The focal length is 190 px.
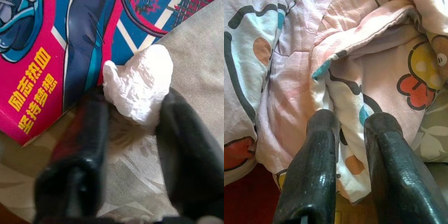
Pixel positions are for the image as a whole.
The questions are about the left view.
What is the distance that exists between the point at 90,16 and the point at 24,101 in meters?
0.045

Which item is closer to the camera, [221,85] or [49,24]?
[49,24]

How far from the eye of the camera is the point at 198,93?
0.344ft

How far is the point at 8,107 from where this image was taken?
3.01 inches

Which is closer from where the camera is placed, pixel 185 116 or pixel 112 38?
pixel 185 116

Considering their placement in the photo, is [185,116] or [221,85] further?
[221,85]

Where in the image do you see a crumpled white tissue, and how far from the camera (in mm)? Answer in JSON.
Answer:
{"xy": [138, 84], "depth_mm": 78}

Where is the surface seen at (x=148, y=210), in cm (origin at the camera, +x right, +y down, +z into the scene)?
(2.3, 6.3, 12.0)

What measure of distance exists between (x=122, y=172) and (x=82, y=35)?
75 millimetres

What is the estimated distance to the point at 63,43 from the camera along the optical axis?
8.0 centimetres

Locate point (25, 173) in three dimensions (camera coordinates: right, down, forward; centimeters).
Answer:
(-4.3, 3.1, 9.7)

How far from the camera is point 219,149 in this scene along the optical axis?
6.2 cm

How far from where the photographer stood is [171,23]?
90mm

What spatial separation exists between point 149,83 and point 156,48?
0.020m

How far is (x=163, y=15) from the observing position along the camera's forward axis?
0.088m

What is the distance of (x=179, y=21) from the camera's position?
91mm

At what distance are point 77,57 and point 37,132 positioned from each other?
0.038m

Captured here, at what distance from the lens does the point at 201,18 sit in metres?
0.096
